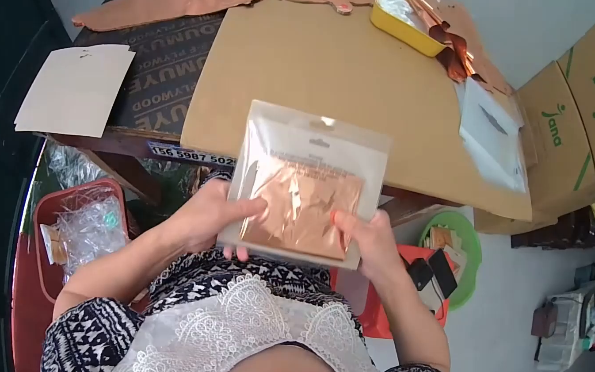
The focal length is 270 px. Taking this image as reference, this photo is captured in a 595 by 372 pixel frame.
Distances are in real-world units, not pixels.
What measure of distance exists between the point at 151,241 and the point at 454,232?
146.2cm

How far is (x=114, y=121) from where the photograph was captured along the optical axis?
0.34 metres

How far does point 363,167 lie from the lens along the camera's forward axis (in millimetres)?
355

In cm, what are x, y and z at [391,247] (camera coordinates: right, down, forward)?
(12.7, 8.2, 34.5)

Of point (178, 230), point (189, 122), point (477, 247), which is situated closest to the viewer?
point (178, 230)

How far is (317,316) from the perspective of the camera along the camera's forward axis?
27.6 centimetres

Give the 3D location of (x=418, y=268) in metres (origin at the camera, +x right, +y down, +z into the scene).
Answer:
(0.363, 0.239, 0.721)

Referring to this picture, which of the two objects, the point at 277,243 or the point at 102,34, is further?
the point at 102,34

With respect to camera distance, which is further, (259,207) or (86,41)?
(86,41)

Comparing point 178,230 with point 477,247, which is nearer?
point 178,230

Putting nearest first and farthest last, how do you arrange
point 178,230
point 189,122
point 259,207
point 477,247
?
1. point 178,230
2. point 259,207
3. point 189,122
4. point 477,247

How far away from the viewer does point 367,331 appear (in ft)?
2.25

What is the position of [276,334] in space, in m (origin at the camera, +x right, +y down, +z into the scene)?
(-0.017, 0.142, 0.232)

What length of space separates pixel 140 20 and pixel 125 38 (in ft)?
0.18

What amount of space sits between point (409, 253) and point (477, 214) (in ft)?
3.62

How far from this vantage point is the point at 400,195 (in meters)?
0.76

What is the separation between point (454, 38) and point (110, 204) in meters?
1.11

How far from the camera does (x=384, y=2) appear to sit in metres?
0.46

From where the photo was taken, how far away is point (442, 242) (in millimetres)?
1255

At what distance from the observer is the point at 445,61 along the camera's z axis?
0.52 m

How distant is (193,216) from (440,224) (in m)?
1.37

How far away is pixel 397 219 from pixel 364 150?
18.06 inches

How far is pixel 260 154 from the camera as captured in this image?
13.19 inches
